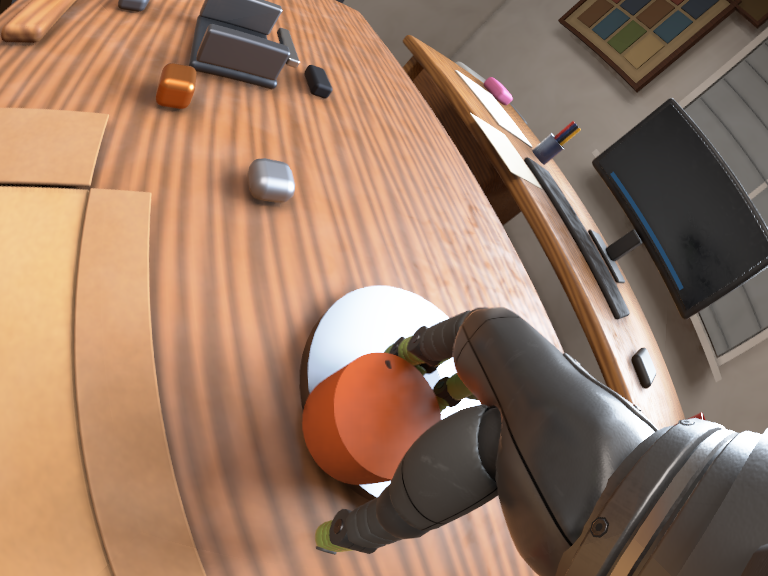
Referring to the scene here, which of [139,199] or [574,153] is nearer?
[139,199]

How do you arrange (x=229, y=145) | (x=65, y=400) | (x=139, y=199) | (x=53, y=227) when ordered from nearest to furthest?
1. (x=65, y=400)
2. (x=53, y=227)
3. (x=139, y=199)
4. (x=229, y=145)

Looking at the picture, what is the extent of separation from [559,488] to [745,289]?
2.21 metres

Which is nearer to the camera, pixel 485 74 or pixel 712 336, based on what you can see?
pixel 712 336

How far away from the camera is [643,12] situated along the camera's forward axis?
1.45 meters

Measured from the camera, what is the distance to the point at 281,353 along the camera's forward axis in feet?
0.66

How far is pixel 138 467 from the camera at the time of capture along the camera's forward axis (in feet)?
0.39

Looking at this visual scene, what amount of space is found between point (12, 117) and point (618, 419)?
34.9cm

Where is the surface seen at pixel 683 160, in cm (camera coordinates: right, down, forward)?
(92.6, -39.4, 79.5)

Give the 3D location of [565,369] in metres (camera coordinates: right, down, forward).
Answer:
(0.051, 0.023, 0.091)

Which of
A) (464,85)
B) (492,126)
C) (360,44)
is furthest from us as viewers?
(464,85)

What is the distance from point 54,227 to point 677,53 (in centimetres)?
272.9

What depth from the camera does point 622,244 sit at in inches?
38.44

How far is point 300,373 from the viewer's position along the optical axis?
0.20m

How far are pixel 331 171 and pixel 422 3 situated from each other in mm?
3060

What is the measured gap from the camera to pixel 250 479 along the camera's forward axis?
0.15 meters

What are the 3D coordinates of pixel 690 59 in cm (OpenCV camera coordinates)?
(200.7, -149.7, 140.4)

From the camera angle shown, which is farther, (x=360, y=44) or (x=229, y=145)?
(x=360, y=44)

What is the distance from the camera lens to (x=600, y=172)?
1.03 metres

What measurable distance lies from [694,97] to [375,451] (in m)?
2.48

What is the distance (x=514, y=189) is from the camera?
813 mm

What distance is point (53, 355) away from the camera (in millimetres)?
116

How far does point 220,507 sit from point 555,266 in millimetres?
772
